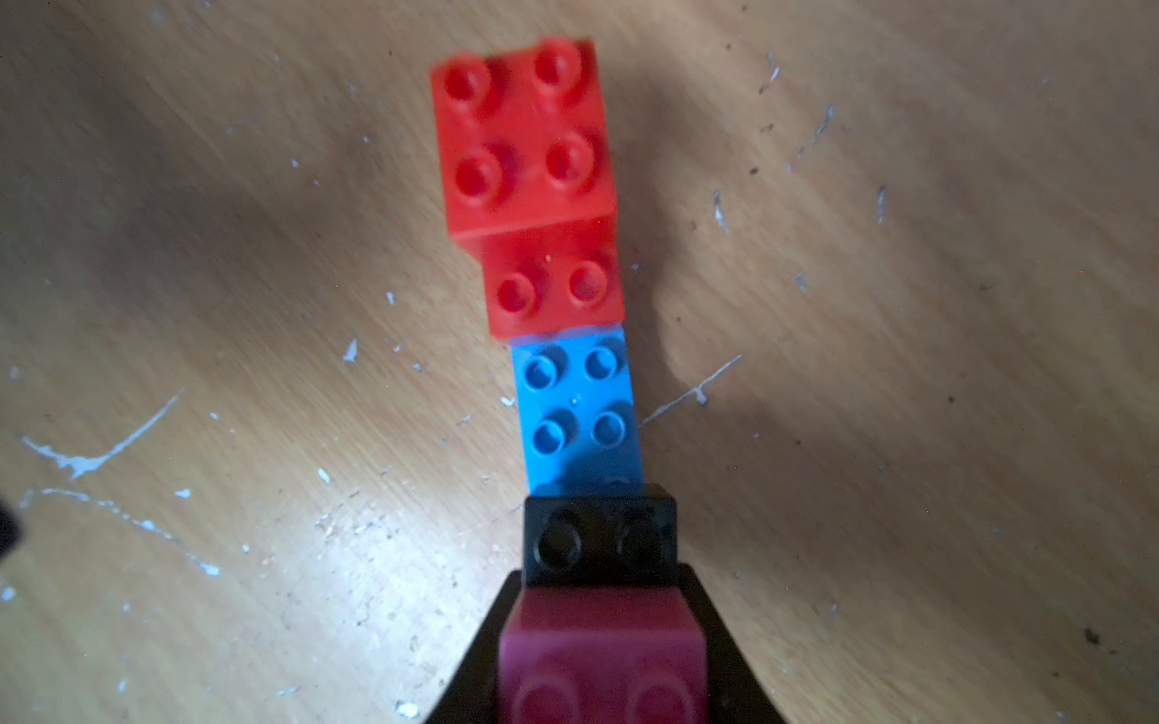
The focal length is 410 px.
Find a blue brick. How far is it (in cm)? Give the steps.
Pixel: (573, 381)
Edges: (519, 418), (633, 404)
Size in pixels = sqrt((633 - 519)^2 + (418 - 404)^2) = 115 px
Actual size: about 2.8 cm
Depth = focal length * actual size / size in pixels = 410 * 2.8 / 115 = 10.0 cm
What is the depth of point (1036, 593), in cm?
12.2
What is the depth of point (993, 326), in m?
0.126
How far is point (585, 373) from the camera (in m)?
0.098
